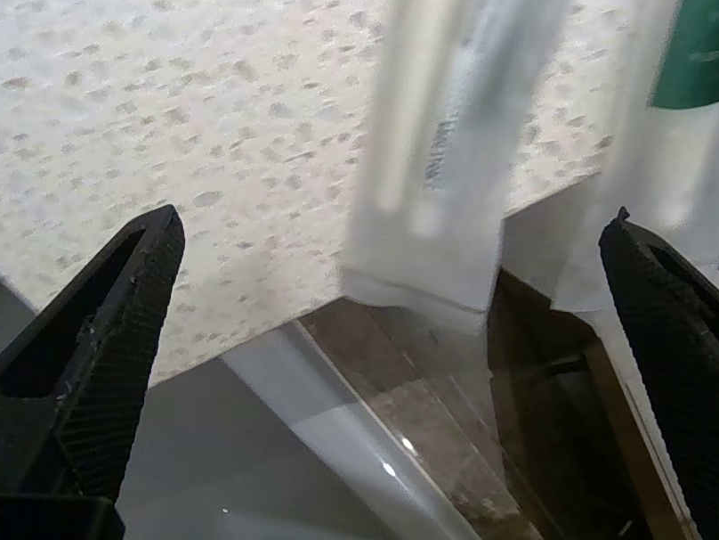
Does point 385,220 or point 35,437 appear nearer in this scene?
point 35,437

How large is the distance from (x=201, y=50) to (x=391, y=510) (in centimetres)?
56.6

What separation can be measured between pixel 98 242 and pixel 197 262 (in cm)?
2.9

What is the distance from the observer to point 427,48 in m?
0.123

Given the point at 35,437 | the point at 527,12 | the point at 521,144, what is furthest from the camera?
the point at 521,144

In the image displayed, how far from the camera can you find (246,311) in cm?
17.7

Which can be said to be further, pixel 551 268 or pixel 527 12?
pixel 551 268

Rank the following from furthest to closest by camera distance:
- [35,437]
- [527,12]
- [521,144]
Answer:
[521,144]
[527,12]
[35,437]

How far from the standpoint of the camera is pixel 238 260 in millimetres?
167

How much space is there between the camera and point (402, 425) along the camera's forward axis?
0.562 m

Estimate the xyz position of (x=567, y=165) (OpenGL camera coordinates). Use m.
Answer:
(0.052, 0.026, -0.145)

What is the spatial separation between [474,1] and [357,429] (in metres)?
0.471

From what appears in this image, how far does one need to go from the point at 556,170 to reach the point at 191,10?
9.5cm

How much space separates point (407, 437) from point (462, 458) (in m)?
0.065

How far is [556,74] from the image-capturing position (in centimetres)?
13.3

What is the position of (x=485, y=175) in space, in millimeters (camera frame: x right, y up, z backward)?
(30, 22, -138)

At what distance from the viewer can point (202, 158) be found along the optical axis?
15.0cm

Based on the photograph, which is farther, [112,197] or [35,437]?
[112,197]

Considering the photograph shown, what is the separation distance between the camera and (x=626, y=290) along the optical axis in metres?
0.111

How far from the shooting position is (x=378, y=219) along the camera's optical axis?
0.483 ft

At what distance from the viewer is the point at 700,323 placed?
0.090 metres

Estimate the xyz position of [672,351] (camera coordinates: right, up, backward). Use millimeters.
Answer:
(50, -13, -94)

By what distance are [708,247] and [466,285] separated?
0.201ft
